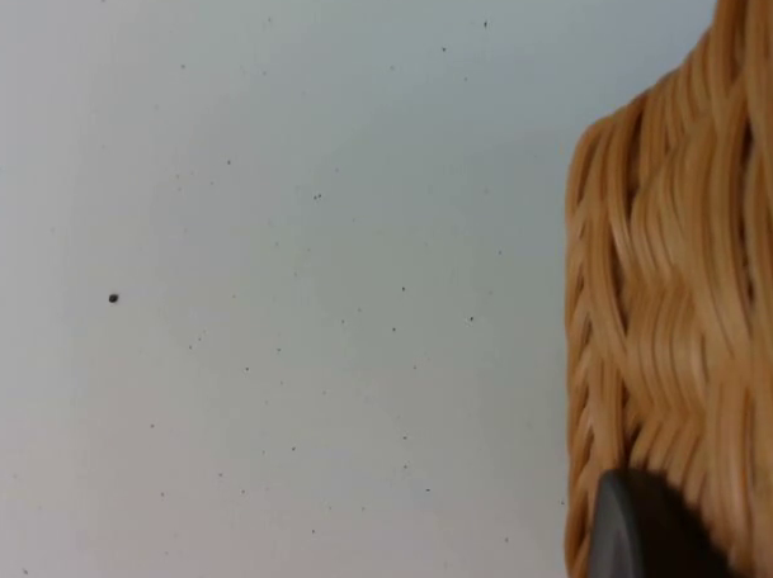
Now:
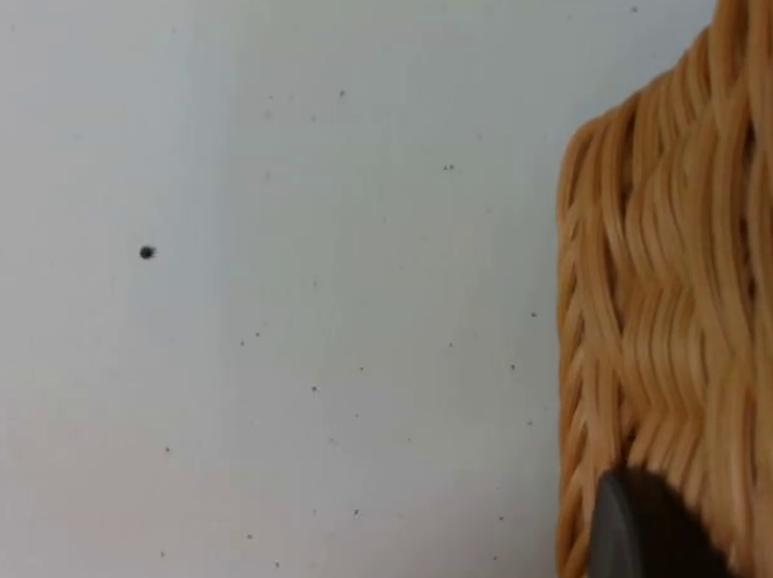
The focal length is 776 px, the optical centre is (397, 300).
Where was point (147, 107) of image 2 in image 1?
[113, 199]
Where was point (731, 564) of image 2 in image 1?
on the gripper
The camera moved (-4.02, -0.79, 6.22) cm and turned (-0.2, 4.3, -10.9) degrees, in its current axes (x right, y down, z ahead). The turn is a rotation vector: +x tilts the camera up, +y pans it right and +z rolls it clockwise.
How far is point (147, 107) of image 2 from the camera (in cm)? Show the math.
Match in image 1: (113, 199)
Lens distortion: small
Without the rotation = (113, 199) rotated by (0.2, -4.3, 10.9) degrees = (71, 134)
Disparity in x = 71 − 147 = -76 px
Pixels from centre = 71 − 397 = -326 px
Depth = (focal length × move right − pixels from centre × move ahead) ÷ disparity = (776 × (-4.02) − (-326) × 6.22) ÷ (-76) = (-3119.52 − (-2027.72)) ÷ (-76) = -1091.8 ÷ (-76) = 14.4 cm
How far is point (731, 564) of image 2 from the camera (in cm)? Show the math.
Match in image 1: it moves with the camera, so can't triangulate
Estimated depth ≈ 8.8 cm
